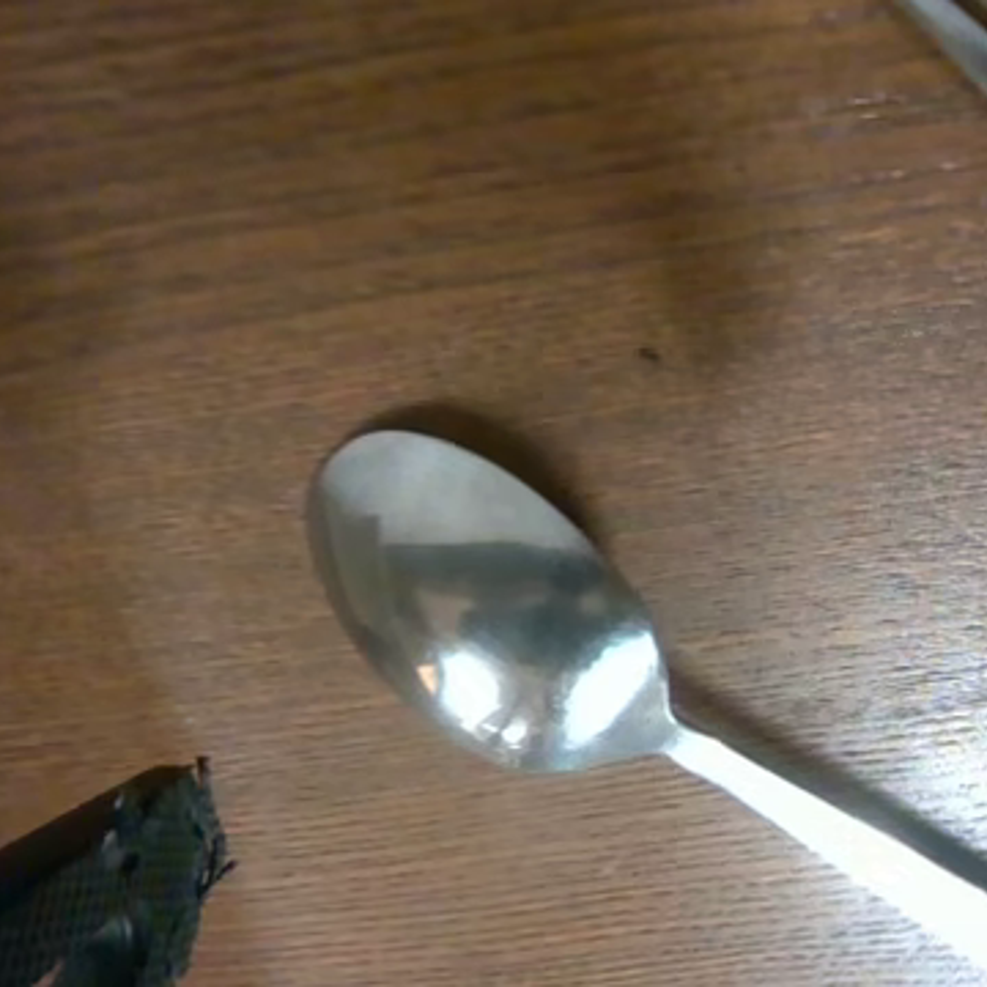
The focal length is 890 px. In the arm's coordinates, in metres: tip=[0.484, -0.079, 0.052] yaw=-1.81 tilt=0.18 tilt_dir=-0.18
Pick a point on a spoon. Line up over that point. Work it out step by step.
Spoon: pixel (492, 618)
Going straight down, the gripper lands at: (632, 628)
Offset right in the image ~ -0.023 m
Offset up in the image ~ 0.002 m
Image right, in the arm's axes = (cos(yaw), sin(yaw)) = (cos(-1.81), sin(-1.81)) = (-0.237, -0.972)
Image up, in the arm's axes = (-sin(yaw), cos(yaw)) = (0.972, -0.237)
Move = offset right * image right + offset up * image up = -0.023 * (-0.237, -0.972) + 0.002 * (0.972, -0.237) = (0.007, 0.022) m
Goal = tip + move = (0.484, -0.079) + (0.007, 0.022) = (0.491, -0.057) m
Length of the move = sqrt(0.007**2 + 0.022**2) = 0.023 m
Lined up before moving (within 0.02 m)? 0.023 >= 0.02, so no
